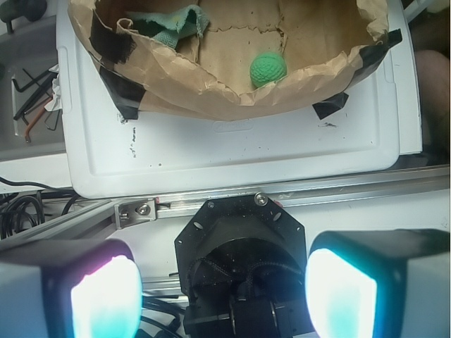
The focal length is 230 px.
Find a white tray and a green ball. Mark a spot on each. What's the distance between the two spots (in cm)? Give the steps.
White tray: at (232, 152), depth ≈ 28.9 cm
Green ball: at (269, 69), depth ≈ 24.7 cm
Difference across the image ≈ 9.3 cm
Depth difference = 28.9 − 24.7 = 4.2 cm
Distance = √(difference across the image² + depth difference²) = √(9.3² + 4.2²) = 10.2 cm
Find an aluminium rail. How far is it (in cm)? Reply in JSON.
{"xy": [190, 204], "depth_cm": 29.2}
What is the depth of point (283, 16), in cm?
26.8
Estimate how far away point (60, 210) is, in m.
0.31
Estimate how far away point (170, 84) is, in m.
0.16
